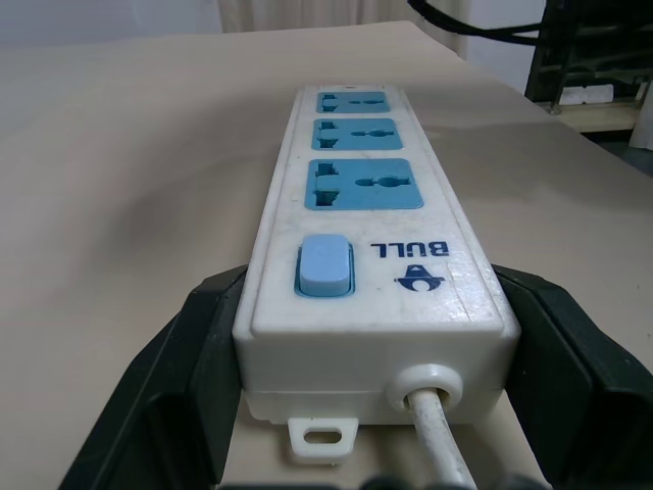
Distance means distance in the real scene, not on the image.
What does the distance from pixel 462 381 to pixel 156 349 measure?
6.0 cm

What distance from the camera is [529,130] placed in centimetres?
25.7

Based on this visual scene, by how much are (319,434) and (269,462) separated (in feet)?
0.045

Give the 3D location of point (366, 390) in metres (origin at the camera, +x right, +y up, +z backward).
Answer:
(0.008, -0.031, -0.085)

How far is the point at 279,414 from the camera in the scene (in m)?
0.091

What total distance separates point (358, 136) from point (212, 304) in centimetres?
10.1

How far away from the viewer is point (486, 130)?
25.9cm

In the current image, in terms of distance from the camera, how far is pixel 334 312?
79 millimetres

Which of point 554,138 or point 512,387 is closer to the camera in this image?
point 512,387

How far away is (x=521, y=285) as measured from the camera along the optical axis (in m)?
0.080

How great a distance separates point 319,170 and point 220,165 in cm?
10.9

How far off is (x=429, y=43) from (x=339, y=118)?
394 millimetres

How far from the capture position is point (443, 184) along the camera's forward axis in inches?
4.83

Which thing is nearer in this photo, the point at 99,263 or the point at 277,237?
the point at 277,237

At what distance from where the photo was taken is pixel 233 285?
0.277 ft

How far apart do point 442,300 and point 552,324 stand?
20 millimetres

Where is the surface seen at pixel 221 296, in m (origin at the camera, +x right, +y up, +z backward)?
(-0.021, -0.010, -0.078)

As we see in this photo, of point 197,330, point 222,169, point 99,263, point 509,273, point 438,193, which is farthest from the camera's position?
point 222,169

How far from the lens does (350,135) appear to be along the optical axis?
15.5 centimetres

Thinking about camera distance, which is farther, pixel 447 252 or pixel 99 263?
pixel 99 263

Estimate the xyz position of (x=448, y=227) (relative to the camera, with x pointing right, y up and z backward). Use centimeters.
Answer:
(3.1, 0.5, -10.2)

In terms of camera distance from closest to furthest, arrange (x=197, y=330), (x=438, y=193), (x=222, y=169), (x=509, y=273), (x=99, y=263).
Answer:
(x=197, y=330) → (x=509, y=273) → (x=438, y=193) → (x=99, y=263) → (x=222, y=169)

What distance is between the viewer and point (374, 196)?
4.55 inches
